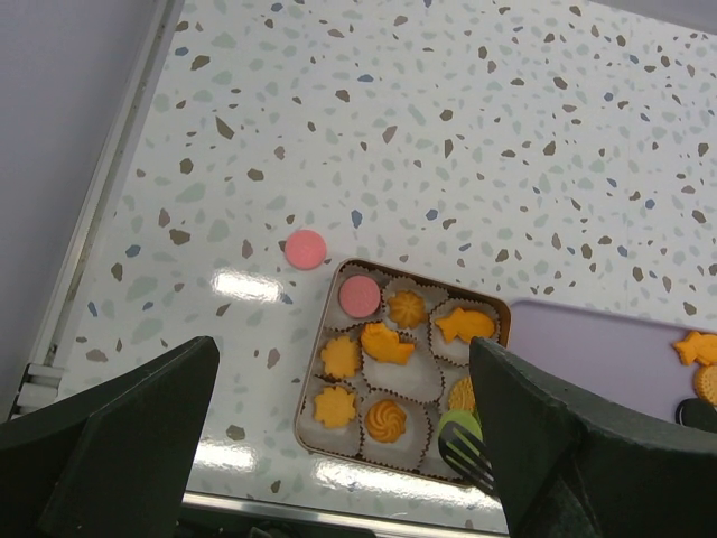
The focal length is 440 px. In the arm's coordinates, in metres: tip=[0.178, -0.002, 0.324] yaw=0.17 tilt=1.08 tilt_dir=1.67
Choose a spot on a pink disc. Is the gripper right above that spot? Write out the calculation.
Pink disc: at (360, 294)
Where the gripper would land: (316, 367)
Offset right in the picture ~ 0.043 m
Offset up in the picture ~ 0.074 m
Picture right, in the arm's axes = (cos(yaw), sin(yaw)) = (cos(0.17), sin(0.17)) = (0.986, 0.169)
Picture up, in the arm's axes = (-sin(yaw), cos(yaw)) = (-0.169, 0.986)
Move = offset right * picture right + offset up * picture up = 0.043 * (0.986, 0.169) + 0.074 * (-0.169, 0.986) = (0.030, 0.080) m
New position = tip + move = (0.178, -0.002) + (0.030, 0.080) = (0.208, 0.078) m
Length of the move = sqrt(0.030**2 + 0.080**2) = 0.085 m
Lined up (within 0.02 m)? 0.085 >= 0.02, so no
